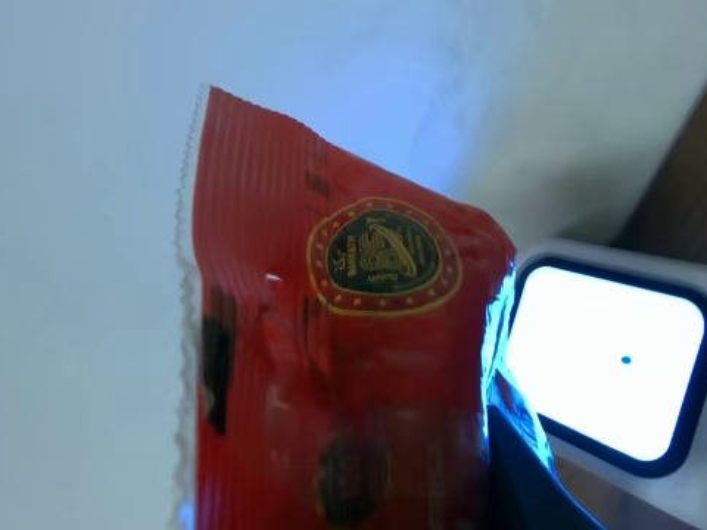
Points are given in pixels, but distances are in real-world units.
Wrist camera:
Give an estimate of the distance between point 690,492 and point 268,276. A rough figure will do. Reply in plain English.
Just about 17 cm.
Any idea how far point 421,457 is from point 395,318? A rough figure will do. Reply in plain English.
roughly 2 cm
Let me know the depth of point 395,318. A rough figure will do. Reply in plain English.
About 7 cm from the camera.
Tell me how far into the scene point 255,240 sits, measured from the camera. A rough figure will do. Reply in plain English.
That's 8 cm.
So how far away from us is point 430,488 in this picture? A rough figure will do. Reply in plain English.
7 cm.
